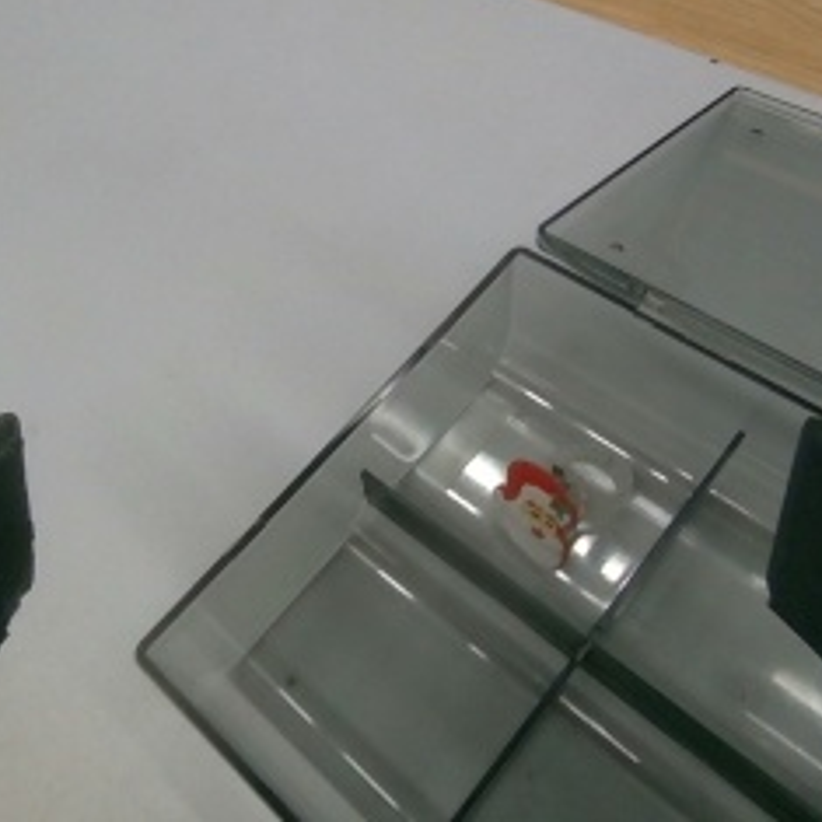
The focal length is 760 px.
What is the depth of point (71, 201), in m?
0.275
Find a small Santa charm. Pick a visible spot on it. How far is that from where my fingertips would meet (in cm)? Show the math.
Where the fingertips would meet: pixel (380, 446), depth ≈ 11.2 cm
Small Santa charm: pixel (536, 501), depth ≈ 18.4 cm
Forward = object depth − fingertip depth = 18.4 − 11.2 = 7.2 cm
Right of the fingertips ≈ 4.3 cm
Down from the fingertips ≈ 1.8 cm
Straight-line distance = √(forward² + right² + down²) = √(7.2² + 4.3² + 1.8²) = 8.6 cm
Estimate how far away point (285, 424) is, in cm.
21.6
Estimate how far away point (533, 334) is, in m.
0.200
